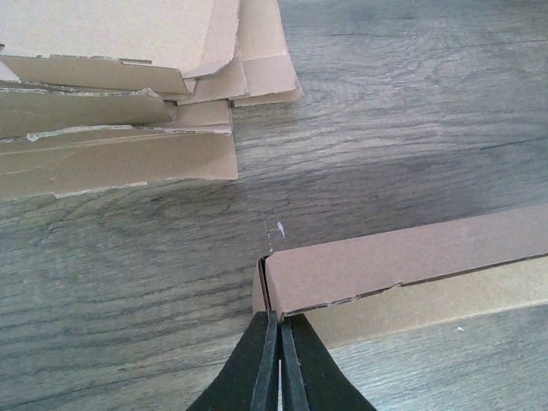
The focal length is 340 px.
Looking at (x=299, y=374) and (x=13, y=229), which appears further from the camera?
(x=13, y=229)

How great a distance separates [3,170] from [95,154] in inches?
2.52

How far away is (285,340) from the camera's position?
7.7 cm

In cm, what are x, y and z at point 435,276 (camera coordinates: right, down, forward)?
(4.5, 1.9, 9.5)

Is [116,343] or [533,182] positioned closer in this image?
[116,343]

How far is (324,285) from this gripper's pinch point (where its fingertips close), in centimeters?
1.9

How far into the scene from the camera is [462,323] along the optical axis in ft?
0.766

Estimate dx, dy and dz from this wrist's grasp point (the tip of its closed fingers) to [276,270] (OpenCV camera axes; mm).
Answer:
(-1, -16, 4)

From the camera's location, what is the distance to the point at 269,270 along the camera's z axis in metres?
0.101

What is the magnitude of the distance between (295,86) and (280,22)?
92mm

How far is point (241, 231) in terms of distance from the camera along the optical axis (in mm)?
244

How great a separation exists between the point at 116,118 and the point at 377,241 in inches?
7.32

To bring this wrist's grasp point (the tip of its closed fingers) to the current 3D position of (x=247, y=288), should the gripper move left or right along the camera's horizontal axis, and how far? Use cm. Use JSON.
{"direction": "left", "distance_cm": 2.1}

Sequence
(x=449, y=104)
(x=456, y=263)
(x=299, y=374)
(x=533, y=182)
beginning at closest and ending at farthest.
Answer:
1. (x=299, y=374)
2. (x=456, y=263)
3. (x=533, y=182)
4. (x=449, y=104)

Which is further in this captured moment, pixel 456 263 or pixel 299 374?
pixel 456 263

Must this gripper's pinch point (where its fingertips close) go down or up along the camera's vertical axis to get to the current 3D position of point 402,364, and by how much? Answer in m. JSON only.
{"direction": "down", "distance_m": 0.069}

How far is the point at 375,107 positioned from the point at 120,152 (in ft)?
0.693

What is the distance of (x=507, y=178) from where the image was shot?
0.279m

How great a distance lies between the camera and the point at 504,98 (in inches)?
12.19

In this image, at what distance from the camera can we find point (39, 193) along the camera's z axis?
0.697ft

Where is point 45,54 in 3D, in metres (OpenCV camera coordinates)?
(-0.190, -0.126, 0.272)

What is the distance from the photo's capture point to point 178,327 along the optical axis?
0.715 feet

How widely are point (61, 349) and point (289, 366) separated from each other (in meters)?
0.205

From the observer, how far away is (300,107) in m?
0.288

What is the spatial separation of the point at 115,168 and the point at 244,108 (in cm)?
11.5

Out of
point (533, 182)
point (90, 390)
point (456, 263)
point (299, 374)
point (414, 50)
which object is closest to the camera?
point (299, 374)

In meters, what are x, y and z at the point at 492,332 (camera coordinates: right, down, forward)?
(0.151, 0.087, 0.233)
